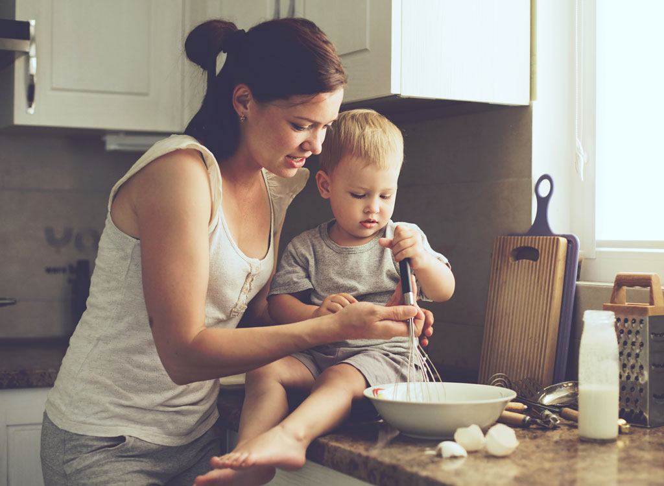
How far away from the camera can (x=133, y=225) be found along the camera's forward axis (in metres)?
1.08

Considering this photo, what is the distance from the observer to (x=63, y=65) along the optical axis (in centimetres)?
200

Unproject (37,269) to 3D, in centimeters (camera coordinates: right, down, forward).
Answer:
(-97, 9, 236)

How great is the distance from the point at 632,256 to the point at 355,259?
0.57m

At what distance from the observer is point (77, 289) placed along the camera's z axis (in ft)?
7.71

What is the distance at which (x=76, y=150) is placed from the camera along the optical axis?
94.8 inches

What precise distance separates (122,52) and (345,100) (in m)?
0.90

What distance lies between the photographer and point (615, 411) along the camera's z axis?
3.20 feet

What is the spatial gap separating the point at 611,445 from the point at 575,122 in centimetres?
79

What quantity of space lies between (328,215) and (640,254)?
88 cm

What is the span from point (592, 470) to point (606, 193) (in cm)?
80

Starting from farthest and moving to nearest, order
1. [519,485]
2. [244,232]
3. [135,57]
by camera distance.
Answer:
[135,57] > [244,232] > [519,485]

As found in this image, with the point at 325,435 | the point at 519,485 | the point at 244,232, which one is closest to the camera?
the point at 519,485

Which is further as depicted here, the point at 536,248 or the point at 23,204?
the point at 23,204

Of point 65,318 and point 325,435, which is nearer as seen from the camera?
point 325,435

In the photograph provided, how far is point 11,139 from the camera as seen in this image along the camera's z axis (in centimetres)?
233

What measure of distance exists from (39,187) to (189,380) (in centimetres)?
158

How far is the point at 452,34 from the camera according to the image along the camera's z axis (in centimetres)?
140

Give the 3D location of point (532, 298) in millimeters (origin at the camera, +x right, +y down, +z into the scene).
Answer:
(390, 108, 1389)

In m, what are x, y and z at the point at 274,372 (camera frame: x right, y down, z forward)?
(-0.10, 0.22, 1.19)

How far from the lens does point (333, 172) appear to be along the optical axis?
1307mm

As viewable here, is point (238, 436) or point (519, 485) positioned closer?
point (519, 485)

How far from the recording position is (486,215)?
1573mm
